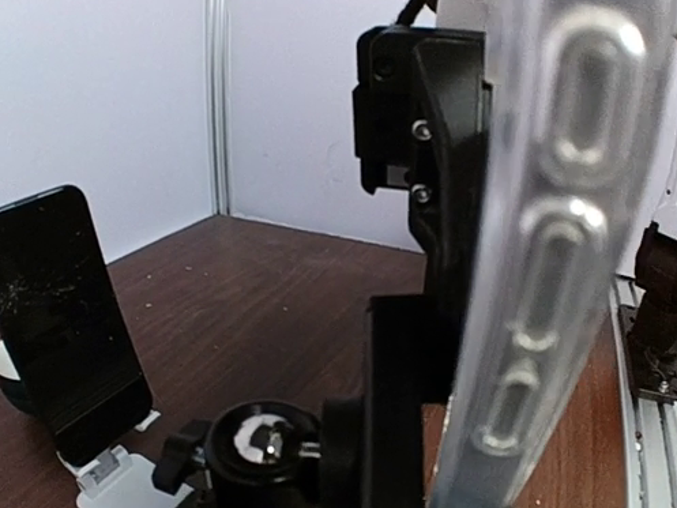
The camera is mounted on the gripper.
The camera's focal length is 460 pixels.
[request] How much distance separates the camera from the white holder at x=124, y=497? Roughly is fine.
[reply] Depth: 0.26 m.
[request] Next, the distance between the spot at x=149, y=288 and the dark phone at x=61, y=322. Roughly is fine.
[reply] About 0.39 m apart.
[request] Tell me the depth offset from the dark phone at x=61, y=322 to the spot at x=10, y=198. Roughly is fine.
[reply] by 0.30 m
[request] How far back from the lens is the spot at x=331, y=240? Roughly is fine.
[reply] Depth: 0.75 m.
[request] Could you figure out which of the spot at x=410, y=425 and the spot at x=149, y=288 is farther away?
[reply] The spot at x=149, y=288 is the more distant one.
[request] Give an estimate of the distance between the spot at x=243, y=109 and the white holder at x=124, y=497. Roughly is fine.
[reply] Around 0.74 m, point to point.
[request] Check whether the spot at x=128, y=237 lies at a greater depth than the spot at x=243, y=109.
[reply] no
[request] Please report the distance between the lens and the spot at x=263, y=68. Roughly is fine.
[reply] 0.80 m, roughly.
